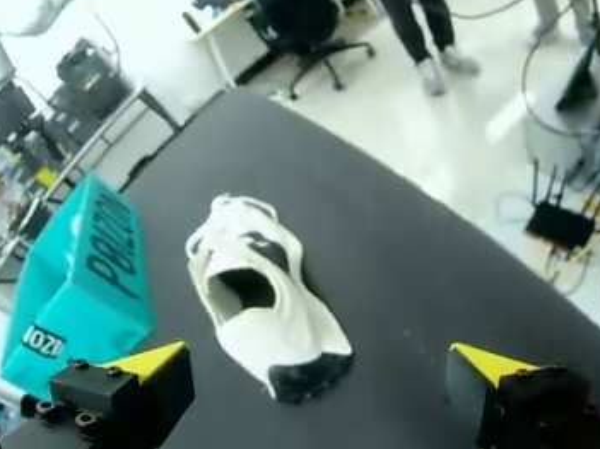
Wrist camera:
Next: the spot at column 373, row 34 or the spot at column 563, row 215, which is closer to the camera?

The spot at column 563, row 215.

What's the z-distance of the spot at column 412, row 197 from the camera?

~391 millimeters.

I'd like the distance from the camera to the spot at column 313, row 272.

~407 millimeters.

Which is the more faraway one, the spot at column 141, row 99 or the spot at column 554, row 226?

The spot at column 141, row 99.

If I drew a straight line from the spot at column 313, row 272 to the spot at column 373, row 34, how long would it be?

~2639 millimeters.

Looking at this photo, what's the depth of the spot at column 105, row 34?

~2379 millimeters.

